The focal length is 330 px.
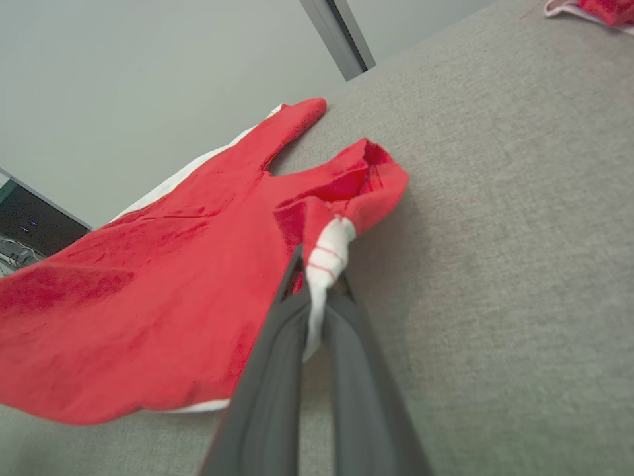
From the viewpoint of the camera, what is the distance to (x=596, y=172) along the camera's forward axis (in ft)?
0.415

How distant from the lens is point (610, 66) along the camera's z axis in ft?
0.504

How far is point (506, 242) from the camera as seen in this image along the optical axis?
0.426 ft

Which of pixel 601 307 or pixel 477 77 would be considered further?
pixel 477 77

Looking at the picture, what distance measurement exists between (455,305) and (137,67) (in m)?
0.774

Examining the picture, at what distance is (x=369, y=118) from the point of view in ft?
0.821

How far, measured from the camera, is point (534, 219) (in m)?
0.129

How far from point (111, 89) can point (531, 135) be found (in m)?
0.825

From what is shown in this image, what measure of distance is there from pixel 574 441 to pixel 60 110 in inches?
40.04

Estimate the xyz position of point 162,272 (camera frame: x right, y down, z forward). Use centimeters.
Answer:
(-11.4, 2.5, 23.9)

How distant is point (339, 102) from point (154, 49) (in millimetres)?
522

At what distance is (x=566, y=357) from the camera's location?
0.326 ft

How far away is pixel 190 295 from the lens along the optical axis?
0.667 ft

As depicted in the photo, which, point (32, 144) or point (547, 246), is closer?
point (547, 246)

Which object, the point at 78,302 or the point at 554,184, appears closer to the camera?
the point at 554,184

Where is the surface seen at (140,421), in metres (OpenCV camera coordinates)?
(-0.103, 0.108, 0.189)

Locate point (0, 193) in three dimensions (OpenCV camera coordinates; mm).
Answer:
(-1790, -252, 1784)

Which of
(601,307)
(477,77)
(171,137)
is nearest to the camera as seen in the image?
(601,307)

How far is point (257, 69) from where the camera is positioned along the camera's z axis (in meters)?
0.630

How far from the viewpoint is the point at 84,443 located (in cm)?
20.7

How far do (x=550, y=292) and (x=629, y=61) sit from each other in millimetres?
134

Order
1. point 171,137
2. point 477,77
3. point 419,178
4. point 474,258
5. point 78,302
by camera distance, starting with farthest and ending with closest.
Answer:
1. point 171,137
2. point 78,302
3. point 477,77
4. point 419,178
5. point 474,258

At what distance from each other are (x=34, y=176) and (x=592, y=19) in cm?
125.1
